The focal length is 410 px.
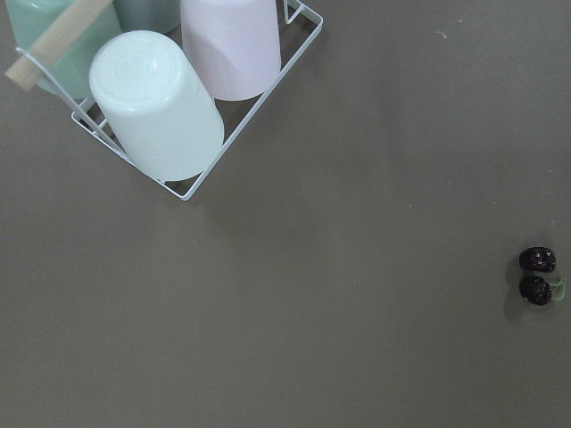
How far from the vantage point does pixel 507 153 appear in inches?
16.32

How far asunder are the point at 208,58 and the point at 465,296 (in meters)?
0.305

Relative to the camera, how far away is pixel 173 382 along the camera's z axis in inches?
14.19

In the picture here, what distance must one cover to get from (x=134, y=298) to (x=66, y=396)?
0.098 metres

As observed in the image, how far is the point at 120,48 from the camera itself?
238 millimetres

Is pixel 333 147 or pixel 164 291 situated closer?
pixel 164 291

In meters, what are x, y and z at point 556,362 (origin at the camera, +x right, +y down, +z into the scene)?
(0.251, 0.136, 0.383)

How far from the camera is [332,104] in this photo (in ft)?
1.353

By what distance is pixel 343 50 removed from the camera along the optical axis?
0.423 m

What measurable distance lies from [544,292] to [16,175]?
1.613ft

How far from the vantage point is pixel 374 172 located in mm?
403

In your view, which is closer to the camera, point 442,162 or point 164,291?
point 164,291

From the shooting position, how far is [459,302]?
0.387 metres

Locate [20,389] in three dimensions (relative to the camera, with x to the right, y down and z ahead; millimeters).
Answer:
(-227, 148, 352)

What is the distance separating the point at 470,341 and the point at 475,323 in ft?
0.056

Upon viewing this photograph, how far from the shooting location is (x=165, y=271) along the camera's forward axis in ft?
1.233

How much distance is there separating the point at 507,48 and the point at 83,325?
0.497m

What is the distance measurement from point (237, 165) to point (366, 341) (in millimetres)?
202

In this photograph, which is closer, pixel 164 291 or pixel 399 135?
pixel 164 291

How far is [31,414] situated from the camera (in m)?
0.350

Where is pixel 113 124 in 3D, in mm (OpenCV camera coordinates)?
(-104, -56, 251)
